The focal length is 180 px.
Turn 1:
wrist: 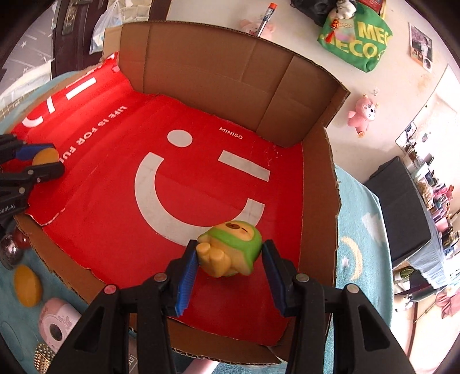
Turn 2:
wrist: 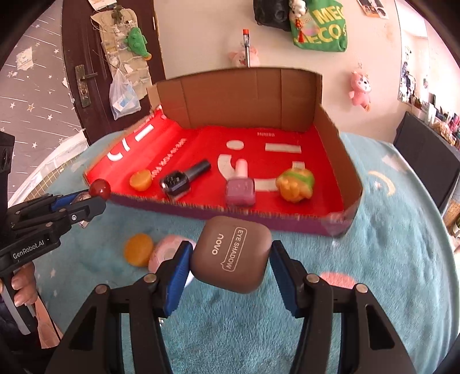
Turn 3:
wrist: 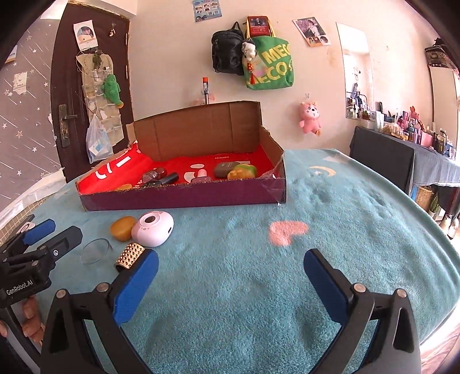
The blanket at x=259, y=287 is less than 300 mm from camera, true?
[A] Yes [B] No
[A]

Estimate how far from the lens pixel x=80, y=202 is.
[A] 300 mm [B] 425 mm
[A]

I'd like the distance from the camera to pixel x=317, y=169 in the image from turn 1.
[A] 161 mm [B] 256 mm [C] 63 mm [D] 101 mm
[A]

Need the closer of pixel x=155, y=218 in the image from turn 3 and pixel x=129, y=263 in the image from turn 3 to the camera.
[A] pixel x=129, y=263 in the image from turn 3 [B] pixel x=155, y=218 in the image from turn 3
[A]

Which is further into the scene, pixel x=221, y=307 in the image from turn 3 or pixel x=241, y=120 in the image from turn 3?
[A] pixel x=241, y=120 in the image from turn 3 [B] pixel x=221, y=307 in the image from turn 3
[A]

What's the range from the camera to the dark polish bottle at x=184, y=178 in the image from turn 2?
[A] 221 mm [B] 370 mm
[A]

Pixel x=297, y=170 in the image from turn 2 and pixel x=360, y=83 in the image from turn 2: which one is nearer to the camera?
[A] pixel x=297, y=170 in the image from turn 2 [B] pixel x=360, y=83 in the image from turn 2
[A]

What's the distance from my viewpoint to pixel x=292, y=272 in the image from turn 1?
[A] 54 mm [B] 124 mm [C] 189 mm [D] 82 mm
[D]

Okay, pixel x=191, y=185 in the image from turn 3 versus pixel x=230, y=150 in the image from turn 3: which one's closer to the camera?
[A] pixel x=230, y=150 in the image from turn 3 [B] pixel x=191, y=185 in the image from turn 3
[B]

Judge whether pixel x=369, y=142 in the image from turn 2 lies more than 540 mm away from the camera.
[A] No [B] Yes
[A]

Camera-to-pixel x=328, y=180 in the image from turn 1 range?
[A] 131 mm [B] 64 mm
[A]

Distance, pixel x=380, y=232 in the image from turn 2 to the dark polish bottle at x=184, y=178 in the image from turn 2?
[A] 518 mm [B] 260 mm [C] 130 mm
[B]

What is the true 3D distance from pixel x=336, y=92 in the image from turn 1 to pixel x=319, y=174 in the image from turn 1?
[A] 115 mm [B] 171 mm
[A]

